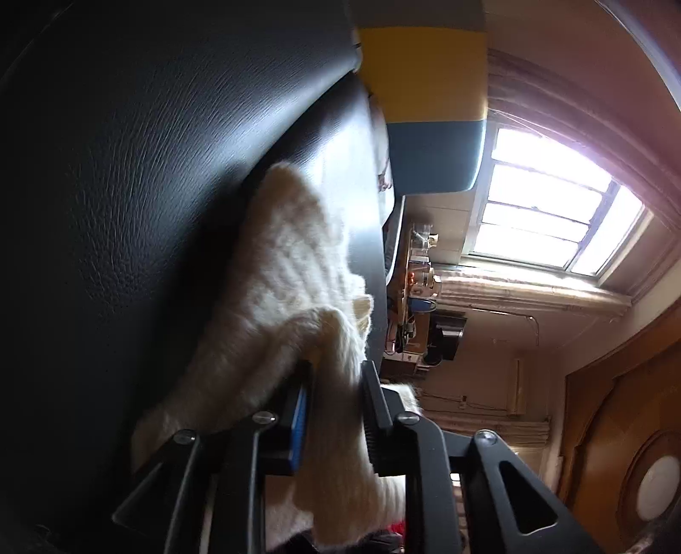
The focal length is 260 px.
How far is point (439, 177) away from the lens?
3.316ft

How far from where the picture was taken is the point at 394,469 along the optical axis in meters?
0.066

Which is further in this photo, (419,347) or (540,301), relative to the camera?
(419,347)

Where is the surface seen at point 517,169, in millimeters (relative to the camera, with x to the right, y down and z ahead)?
(1050, -719, 1130)

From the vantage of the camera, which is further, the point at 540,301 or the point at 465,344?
the point at 465,344

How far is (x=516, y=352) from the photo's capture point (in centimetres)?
274.2

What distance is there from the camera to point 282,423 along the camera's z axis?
0.073 meters

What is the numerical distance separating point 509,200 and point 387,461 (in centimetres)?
179.6

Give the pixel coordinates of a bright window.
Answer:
[548,213]

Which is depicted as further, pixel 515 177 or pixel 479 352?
pixel 479 352

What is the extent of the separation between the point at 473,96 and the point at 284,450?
1.079 m

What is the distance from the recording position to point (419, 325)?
252.3cm

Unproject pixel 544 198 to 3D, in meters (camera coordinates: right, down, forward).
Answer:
(1.327, -0.607, 1.204)

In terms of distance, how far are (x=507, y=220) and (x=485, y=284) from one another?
19.60 inches

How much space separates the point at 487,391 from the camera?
2748 mm

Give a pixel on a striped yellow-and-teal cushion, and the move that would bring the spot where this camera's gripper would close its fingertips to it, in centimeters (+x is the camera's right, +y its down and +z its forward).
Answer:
(425, 111), offset (32.0, -68.7, 60.5)

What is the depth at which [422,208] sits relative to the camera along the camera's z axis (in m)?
1.511

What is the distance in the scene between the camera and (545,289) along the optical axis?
1525 mm

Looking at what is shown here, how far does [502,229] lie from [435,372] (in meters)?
2.093
